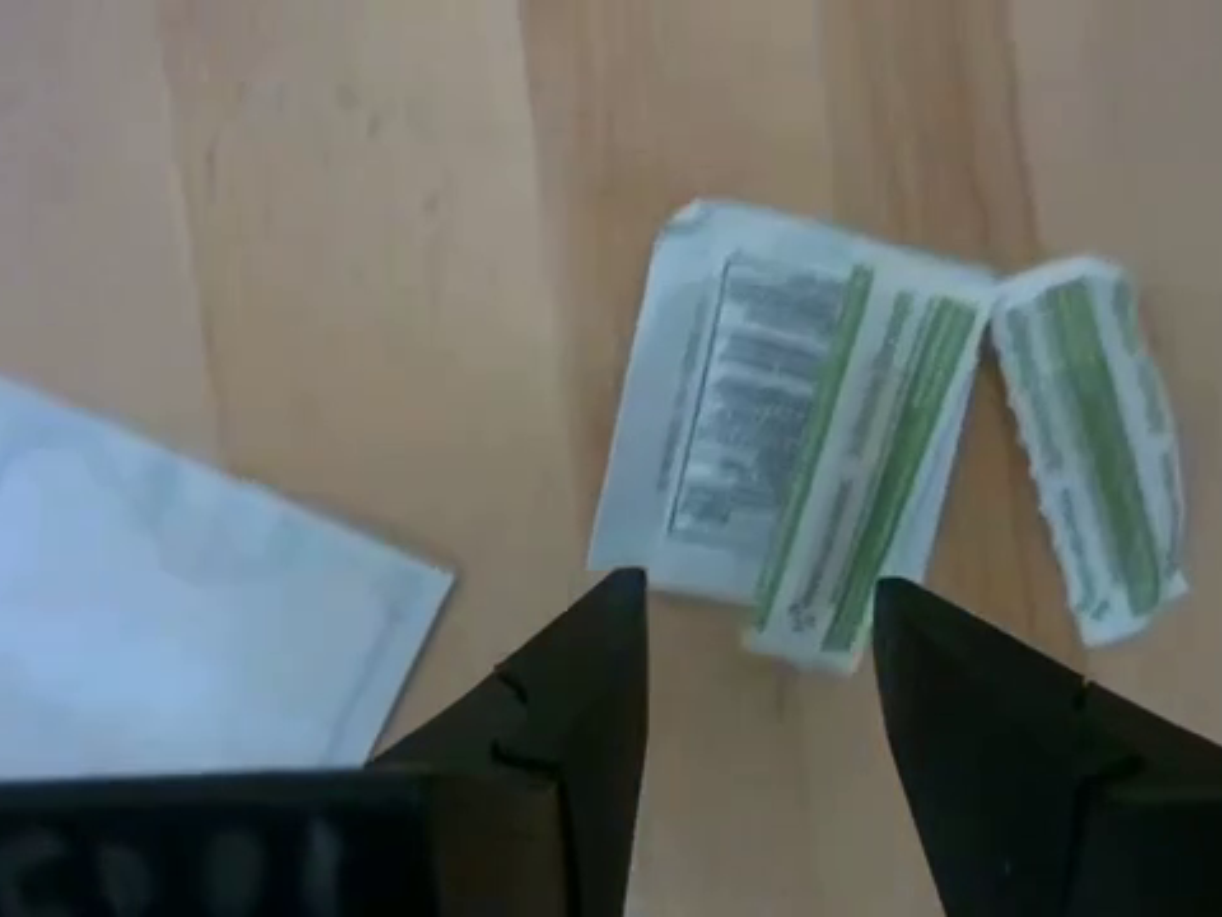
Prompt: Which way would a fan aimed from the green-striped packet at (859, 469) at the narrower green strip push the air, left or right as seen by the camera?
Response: Right.

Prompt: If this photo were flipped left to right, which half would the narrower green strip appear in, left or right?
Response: Left.

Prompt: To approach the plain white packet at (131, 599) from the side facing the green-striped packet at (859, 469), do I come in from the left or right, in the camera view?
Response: Right.

